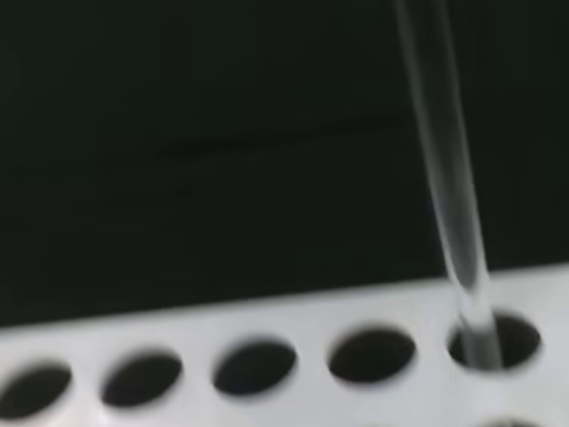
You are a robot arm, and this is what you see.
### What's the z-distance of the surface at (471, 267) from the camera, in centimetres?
approximately 18.8 cm

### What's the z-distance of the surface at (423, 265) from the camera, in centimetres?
approximately 37.0 cm

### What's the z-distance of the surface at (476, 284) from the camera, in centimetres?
approximately 19.3 cm

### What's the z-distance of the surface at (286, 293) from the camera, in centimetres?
approximately 37.4 cm

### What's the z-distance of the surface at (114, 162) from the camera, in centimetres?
approximately 47.1 cm

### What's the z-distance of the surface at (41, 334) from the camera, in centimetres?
approximately 25.2 cm

